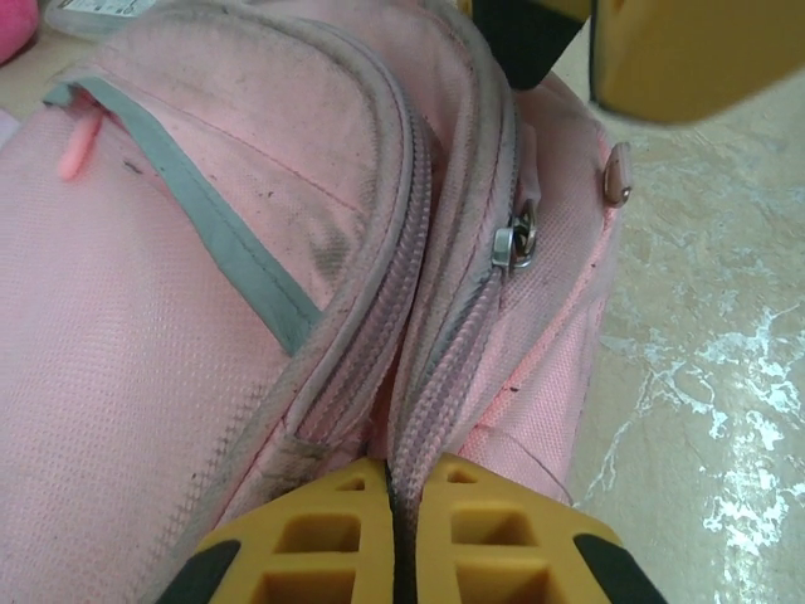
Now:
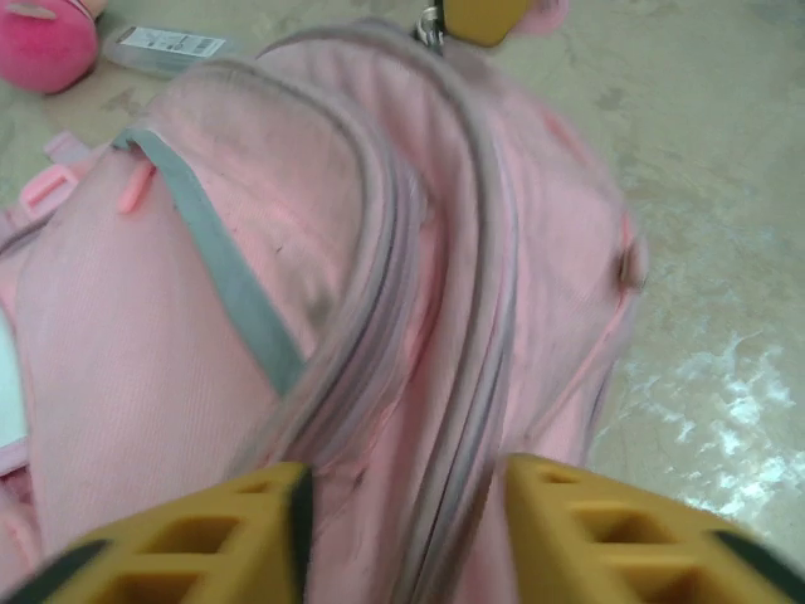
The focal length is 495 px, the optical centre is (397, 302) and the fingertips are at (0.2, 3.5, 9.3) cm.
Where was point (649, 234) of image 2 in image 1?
[664, 200]
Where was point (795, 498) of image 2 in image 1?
out of view
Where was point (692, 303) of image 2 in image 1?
[716, 277]
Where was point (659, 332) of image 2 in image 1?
[681, 312]
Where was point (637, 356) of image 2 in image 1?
[656, 340]
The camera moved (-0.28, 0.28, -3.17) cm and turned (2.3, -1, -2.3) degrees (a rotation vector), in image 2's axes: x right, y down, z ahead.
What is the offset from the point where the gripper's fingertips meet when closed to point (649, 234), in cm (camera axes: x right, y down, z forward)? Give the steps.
Same point in image 1: (664, 200)
Lens distortion: small
With the camera's turn undone = (664, 200) rotated by (-2.3, 1, 2.3) degrees = (677, 231)
Parallax in x = 677 - 649 = 28 px
Pixels from centre = 677 - 397 = 280 px
Depth = (focal length * move right - pixels from centre * move ahead) / parallax = (495 * (-0.28) - 280 * (-3.17)) / 28 = (-138.6 - (-887.6)) / 28 = 749 / 28 = 26.8 cm
Right of the camera ≈ 13.8 cm
Down from the camera ≈ -3.7 cm
From the fingertips = (right, down, depth) - fingertips = (13.8, -3.7, 26.8) - (0.2, 3.5, 9.3) = (13.6, -7.2, 17.5) cm
Between the fingers? no
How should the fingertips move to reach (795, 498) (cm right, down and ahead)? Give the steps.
Same point in image 1: out of view, so can't triangulate
Estimated depth ≈ 19.7 cm
Right of the camera ≈ 16.0 cm
Down from the camera ≈ 7.9 cm
From the fingertips = (right, down, depth) - fingertips = (16.0, 7.9, 19.7) - (0.2, 3.5, 9.3) = (15.8, 4.4, 10.4) cm
Between the fingers? no
